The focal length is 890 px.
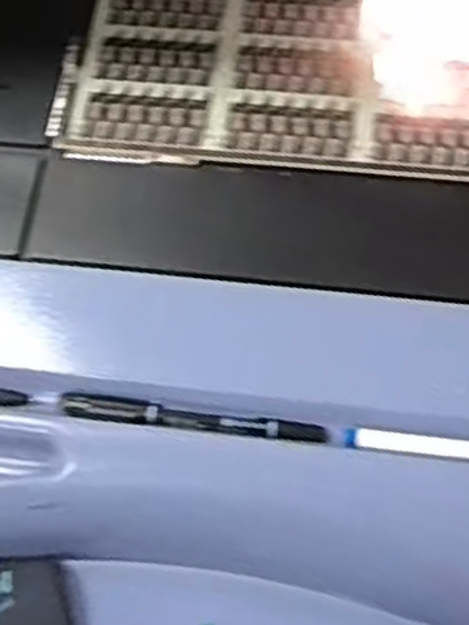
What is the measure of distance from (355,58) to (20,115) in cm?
21.6

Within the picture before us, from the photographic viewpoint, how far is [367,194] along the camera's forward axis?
523 mm

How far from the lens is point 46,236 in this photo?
0.525m

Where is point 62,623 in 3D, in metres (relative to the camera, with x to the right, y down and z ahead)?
(-0.086, 0.151, 0.479)

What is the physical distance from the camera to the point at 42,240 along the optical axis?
0.525 metres

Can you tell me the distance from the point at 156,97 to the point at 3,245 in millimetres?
130

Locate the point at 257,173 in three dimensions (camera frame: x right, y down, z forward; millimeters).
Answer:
(14, -84, 528)

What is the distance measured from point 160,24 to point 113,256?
16.0 centimetres

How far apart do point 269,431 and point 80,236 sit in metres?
0.160

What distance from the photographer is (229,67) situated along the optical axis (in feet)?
1.800

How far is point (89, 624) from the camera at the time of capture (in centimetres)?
47.9

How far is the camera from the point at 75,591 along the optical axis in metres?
0.485

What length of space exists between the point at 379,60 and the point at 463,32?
60 millimetres

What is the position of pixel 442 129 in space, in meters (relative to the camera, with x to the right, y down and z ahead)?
(0.126, -0.111, 0.527)

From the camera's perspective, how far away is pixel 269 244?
0.534m

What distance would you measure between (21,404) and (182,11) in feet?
0.883

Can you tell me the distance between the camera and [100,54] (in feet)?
1.826

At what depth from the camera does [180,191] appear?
526mm
